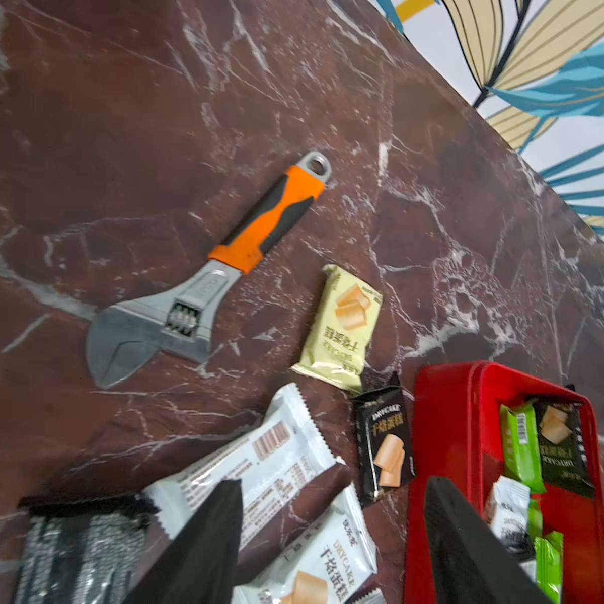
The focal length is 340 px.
- In the camera image, which one lacks the other on its left side: the black packet near column 382, row 422 or the white packet near column 278, row 456?
= the white packet
- Should I advise someone starting from the black packet near column 382, row 422 to search to the left in the image for the white packet near column 278, row 456?
= yes
- Reading the photo row by row from the top, which of the cream packet near column 335, row 349 or the white packet near column 278, row 456 would you reach first?
= the cream packet
- Which side of the red storage box near column 462, row 393 do I nudge, right or left, so it ends up farther from the middle of the image?
= left
